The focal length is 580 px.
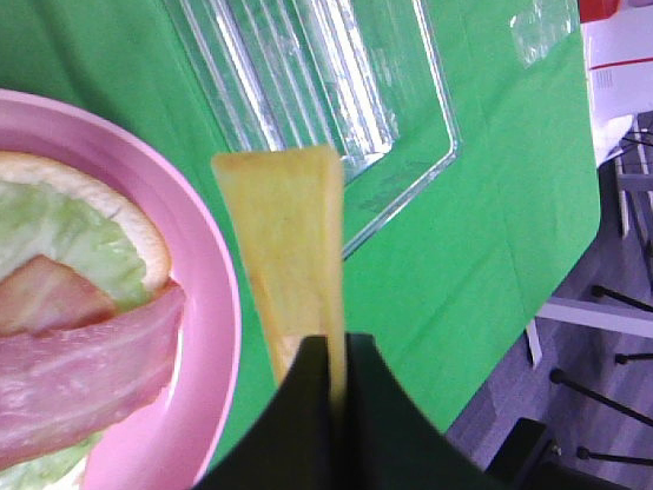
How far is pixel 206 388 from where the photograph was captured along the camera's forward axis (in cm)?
27.4

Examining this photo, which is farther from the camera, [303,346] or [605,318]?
[605,318]

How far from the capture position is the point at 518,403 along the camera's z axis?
2077mm

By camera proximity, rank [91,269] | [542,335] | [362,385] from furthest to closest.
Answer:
1. [542,335]
2. [91,269]
3. [362,385]

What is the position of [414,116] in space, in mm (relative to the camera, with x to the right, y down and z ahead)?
(61, -89, 397)

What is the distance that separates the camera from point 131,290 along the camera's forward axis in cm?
23.3

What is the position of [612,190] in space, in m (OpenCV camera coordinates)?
(1.169, -0.225, 2.379)

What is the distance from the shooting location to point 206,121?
283mm

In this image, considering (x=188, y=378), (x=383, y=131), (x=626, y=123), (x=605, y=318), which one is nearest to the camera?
(x=188, y=378)

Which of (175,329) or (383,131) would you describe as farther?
(383,131)

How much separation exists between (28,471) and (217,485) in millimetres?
181

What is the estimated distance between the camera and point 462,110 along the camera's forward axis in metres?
0.437

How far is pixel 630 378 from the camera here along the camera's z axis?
115.75 inches

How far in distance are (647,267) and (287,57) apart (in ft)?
9.723

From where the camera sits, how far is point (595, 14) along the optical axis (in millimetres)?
1233

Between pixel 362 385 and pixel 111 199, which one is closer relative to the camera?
pixel 362 385

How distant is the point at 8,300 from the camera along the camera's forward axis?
0.659ft

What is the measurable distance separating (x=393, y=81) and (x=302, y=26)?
0.273 ft

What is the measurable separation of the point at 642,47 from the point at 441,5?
1057mm

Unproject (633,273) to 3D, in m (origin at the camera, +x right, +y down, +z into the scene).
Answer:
(1.403, 0.131, 2.674)

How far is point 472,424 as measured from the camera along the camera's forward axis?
1.866 meters

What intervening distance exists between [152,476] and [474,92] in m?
0.344

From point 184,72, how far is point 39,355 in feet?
0.458
